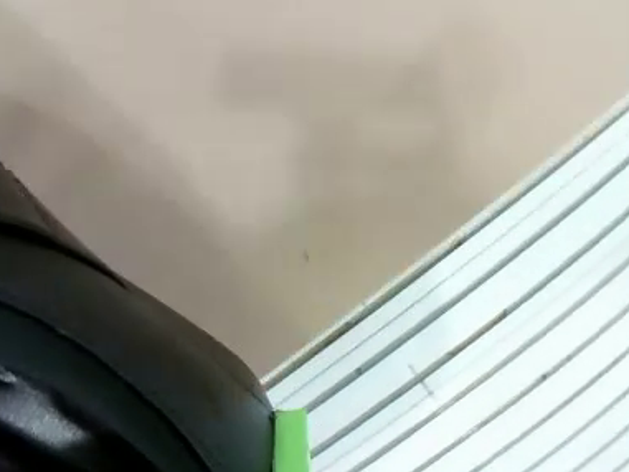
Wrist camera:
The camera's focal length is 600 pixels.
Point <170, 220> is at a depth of 22.9 centimetres.
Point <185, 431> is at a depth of 9.0 centimetres.
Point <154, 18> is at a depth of 21.3 centimetres.
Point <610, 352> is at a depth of 40.6 centimetres.
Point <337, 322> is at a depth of 24.2 centimetres.
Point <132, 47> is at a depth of 21.5 centimetres.
